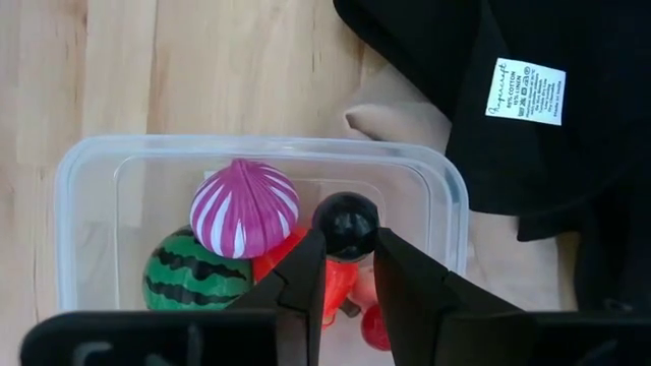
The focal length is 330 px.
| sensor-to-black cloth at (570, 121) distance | 15 cm |
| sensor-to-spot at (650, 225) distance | 14 cm |
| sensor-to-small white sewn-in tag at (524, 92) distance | 14 cm |
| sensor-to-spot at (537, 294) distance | 21 cm |
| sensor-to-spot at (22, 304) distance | 23 cm |
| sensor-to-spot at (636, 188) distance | 14 cm |
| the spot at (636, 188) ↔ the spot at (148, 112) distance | 27 cm |
